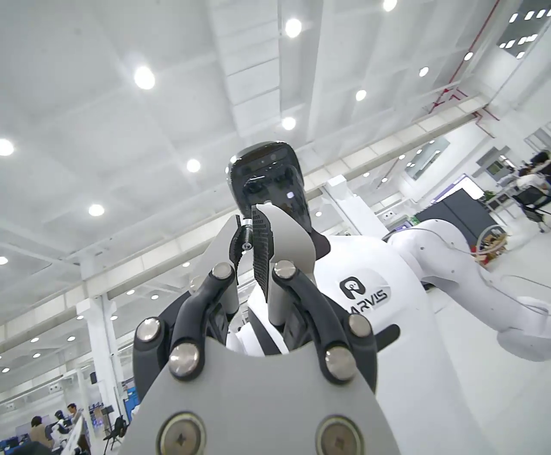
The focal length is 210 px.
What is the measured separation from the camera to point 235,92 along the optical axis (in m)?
3.011

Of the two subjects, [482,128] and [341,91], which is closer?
[341,91]

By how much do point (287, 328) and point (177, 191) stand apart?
426.2 centimetres

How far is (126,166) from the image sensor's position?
3.124m

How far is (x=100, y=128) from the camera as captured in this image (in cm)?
255.4

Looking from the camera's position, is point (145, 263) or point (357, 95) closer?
point (357, 95)

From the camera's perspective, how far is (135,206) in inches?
148.72

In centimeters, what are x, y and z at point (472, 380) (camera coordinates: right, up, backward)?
(153.4, -116.4, -131.8)

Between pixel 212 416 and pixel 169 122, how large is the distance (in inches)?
137.85

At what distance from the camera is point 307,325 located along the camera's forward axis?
7.2 cm

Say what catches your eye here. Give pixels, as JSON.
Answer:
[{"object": "small threaded bolt", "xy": [247, 236]}]

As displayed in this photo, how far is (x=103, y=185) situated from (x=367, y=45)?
15.523 feet

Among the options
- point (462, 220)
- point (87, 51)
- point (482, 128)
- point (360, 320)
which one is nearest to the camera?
point (360, 320)

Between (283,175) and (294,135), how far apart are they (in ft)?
13.412

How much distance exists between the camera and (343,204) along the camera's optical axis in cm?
465.5

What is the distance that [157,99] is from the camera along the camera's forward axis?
262.7 cm

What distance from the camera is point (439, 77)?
14.151ft

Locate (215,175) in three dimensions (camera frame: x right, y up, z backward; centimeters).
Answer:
(-97.4, 88.4, -405.6)
